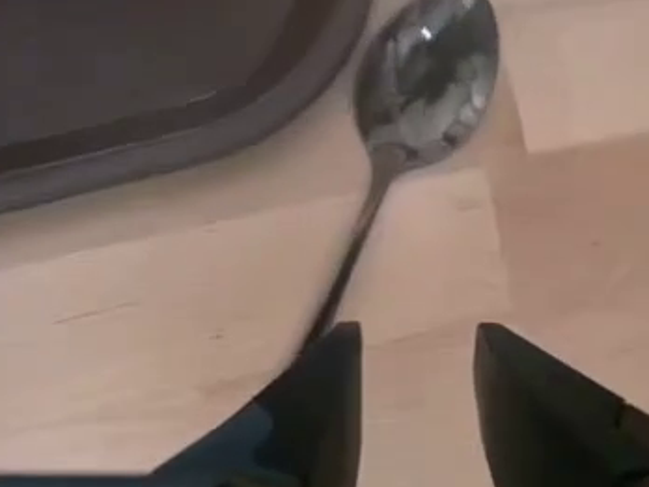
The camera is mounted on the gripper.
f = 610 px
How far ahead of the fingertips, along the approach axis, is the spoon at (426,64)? The axial distance from the jaws to the spoon at (426,64) is 91 mm.
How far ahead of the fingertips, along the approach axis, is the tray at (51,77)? The axial distance from the jaws to the tray at (51,77) is 86 mm.
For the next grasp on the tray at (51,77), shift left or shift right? The tray at (51,77) is positioned to the gripper's left.
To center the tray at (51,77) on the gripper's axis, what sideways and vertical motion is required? The in-plane displacement from the gripper axis to the tray at (51,77) amounts to 103 mm left and 39 mm up.
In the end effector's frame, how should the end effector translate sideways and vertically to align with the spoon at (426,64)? In the end effector's frame, pointing the fingers straight at the spoon at (426,64) calls for a shift of 7 mm right and 42 mm up.
